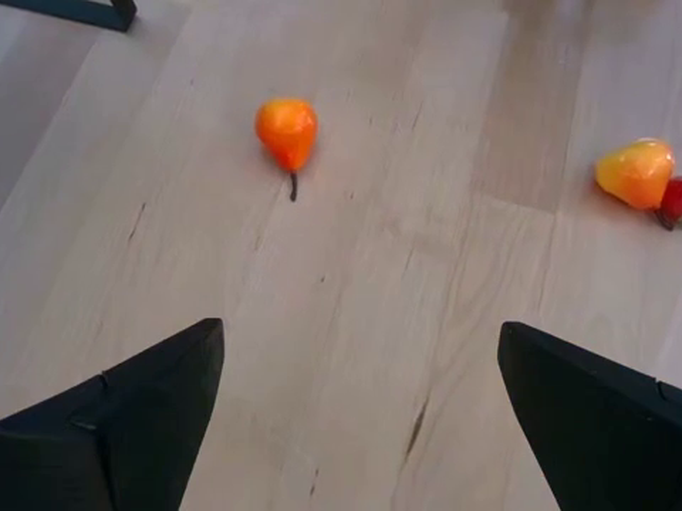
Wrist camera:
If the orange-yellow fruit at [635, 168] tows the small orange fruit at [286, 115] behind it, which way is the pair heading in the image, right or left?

right

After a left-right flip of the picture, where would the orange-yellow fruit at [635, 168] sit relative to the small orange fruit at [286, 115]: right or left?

left

